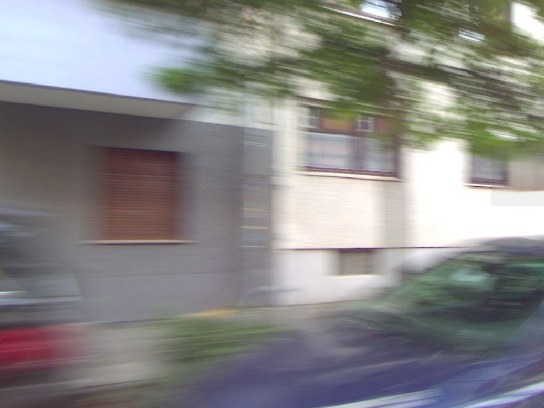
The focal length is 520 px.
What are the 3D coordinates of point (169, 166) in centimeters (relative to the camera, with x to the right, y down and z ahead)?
(-146, -53, 790)

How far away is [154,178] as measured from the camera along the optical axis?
7.86m

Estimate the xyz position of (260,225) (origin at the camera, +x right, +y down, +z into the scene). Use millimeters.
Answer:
(-160, 326, 8360)

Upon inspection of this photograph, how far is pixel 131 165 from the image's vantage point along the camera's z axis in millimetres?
7726

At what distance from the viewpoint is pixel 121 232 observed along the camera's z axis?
7.66 metres

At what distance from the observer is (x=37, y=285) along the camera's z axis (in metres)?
2.85

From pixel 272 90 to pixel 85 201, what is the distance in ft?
9.55

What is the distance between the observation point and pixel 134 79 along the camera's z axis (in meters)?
6.49

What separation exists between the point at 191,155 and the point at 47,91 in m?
2.13

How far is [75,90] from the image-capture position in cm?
625

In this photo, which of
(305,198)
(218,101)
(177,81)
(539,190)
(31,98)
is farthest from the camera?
(539,190)

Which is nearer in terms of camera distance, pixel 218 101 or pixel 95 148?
pixel 95 148

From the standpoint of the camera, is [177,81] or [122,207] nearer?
[177,81]

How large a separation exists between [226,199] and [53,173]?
2.34 metres

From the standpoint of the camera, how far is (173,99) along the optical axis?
6.63 metres

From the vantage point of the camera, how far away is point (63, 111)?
288 inches

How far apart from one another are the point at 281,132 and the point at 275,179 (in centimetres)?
74

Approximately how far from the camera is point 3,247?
277 centimetres

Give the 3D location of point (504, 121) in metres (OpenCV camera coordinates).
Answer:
(2.68, -0.92, 5.67)

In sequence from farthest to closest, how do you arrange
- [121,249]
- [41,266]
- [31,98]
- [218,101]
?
[218,101] → [121,249] → [31,98] → [41,266]

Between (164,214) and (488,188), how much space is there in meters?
6.54

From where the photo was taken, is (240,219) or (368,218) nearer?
(240,219)

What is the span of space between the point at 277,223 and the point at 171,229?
1618mm
